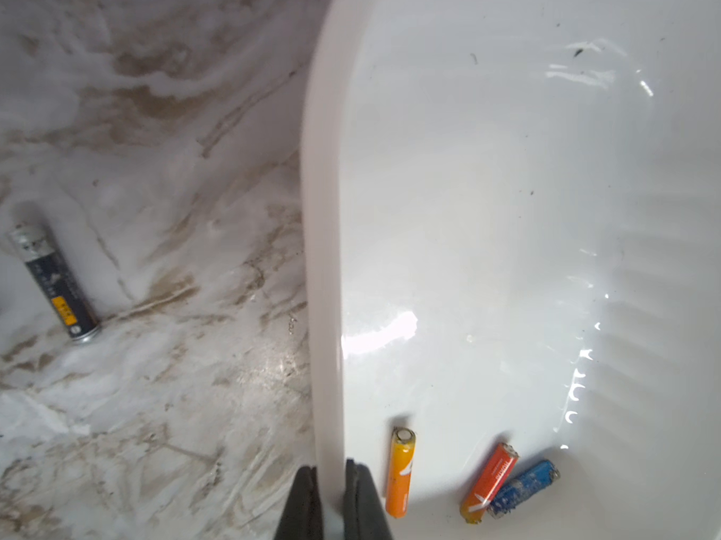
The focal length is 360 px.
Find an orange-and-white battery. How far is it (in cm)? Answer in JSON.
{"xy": [401, 440], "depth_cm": 16.8}
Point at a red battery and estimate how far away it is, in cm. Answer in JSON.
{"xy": [501, 462], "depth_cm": 18.8}
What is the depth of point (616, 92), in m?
0.14
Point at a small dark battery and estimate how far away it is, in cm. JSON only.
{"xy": [44, 261], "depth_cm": 12.1}
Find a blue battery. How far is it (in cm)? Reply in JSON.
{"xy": [540, 476], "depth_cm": 19.6}
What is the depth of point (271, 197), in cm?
13.3
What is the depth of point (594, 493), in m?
0.18
